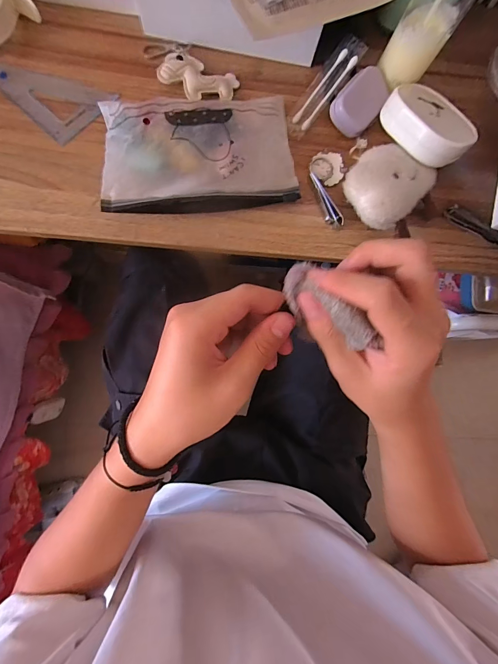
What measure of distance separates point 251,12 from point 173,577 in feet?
1.544

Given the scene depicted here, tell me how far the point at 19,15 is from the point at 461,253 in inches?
18.25

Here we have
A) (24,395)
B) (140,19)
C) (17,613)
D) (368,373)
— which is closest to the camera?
(368,373)

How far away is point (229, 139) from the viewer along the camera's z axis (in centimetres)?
27.7

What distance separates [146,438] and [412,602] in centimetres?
24.1

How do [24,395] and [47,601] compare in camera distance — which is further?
[24,395]

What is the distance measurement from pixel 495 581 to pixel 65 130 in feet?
1.797

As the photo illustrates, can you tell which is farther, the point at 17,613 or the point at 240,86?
the point at 240,86

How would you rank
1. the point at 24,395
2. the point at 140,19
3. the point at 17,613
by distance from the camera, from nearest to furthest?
the point at 17,613 < the point at 140,19 < the point at 24,395

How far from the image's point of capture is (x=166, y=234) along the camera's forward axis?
29.2 cm

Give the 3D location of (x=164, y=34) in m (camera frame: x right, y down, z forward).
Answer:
(-0.080, -0.281, 0.308)

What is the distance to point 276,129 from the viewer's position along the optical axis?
0.287 m

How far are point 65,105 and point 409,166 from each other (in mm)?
312

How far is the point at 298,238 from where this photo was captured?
30.5 centimetres

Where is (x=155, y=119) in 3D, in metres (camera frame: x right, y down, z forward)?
(-0.079, -0.179, 0.274)

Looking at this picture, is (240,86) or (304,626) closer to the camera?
(304,626)

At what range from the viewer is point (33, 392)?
2.240 feet

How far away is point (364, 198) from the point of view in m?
0.278

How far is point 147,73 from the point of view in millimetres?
309

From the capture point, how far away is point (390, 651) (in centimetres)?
22.2

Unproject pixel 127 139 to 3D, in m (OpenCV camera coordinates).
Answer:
(-0.102, -0.161, 0.273)

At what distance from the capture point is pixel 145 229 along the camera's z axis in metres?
0.291

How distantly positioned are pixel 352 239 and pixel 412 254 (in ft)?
0.438
